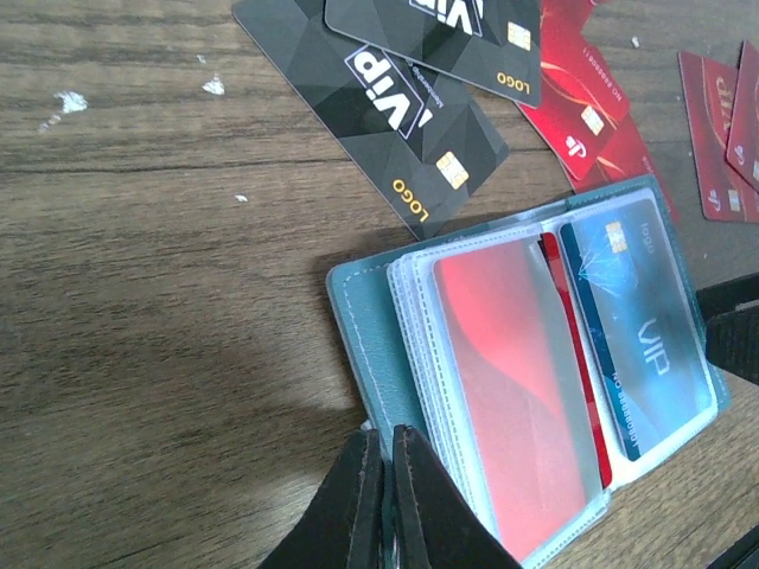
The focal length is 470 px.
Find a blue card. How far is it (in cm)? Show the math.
Position in the image: (623, 269)
Edge pixels: (604, 211), (673, 433)
Apparent span = √((673 − 604)² + (433 − 211)²) = 232 px
Physical span ≈ 8.6 cm
Distance = focal length × physical span ÷ apparent span = 470 × 8.6 ÷ 232 = 17.4 cm
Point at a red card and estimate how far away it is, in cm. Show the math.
Position in the image: (728, 198)
Edge pixels: (707, 59), (733, 221)
Apparent span = √((733 − 707)² + (221 − 59)²) = 164 px
Physical span ≈ 8.5 cm
Distance = focal length × physical span ÷ apparent span = 470 × 8.5 ÷ 164 = 24.4 cm
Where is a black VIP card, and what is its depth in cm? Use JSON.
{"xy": [412, 127], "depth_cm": 14.8}
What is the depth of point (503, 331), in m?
0.133
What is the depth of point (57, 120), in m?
0.104
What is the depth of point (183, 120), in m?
0.117
